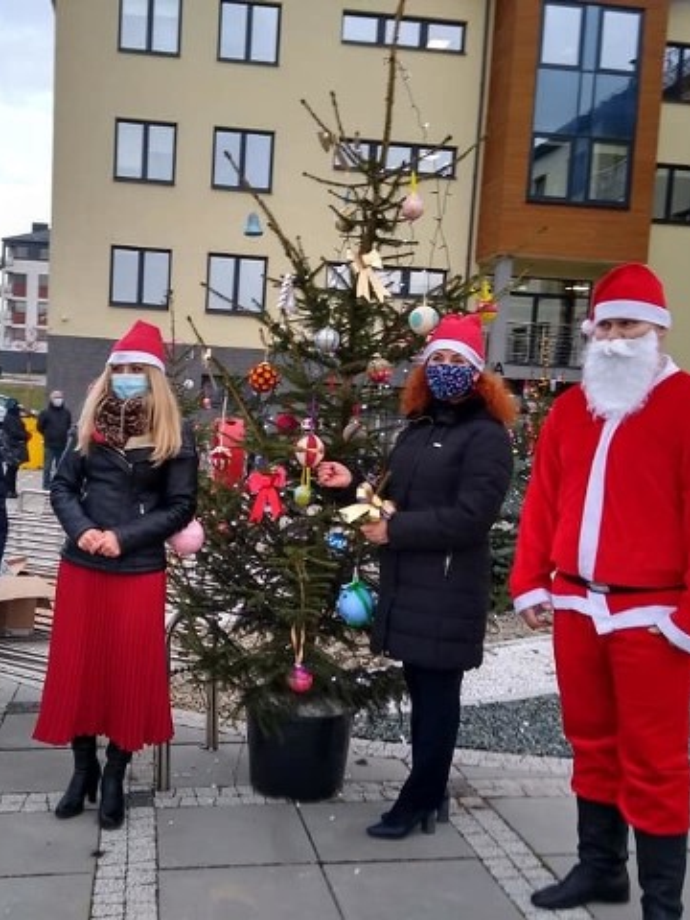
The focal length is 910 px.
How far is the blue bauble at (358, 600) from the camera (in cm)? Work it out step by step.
Endpoints: (355, 578), (355, 628)
True size: about 19.6 cm
Size in the image = 628 - 578 = 50 px
Depth = focal length * true size / size in the image = 910 * 19.6 / 50 = 356.7 cm
